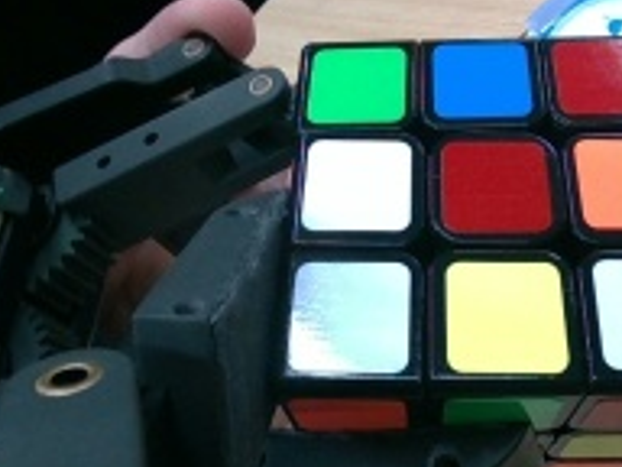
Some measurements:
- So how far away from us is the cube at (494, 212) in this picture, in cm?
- Its depth is about 8.8 centimeters.
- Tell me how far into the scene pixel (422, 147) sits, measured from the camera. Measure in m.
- Close to 0.095 meters.
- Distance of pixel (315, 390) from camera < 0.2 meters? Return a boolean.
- true
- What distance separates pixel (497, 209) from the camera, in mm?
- It's roughly 88 millimeters from the lens.
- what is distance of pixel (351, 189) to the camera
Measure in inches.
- It's roughly 3.7 inches from the lens.
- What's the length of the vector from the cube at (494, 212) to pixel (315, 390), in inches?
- Just about 1.2 inches.
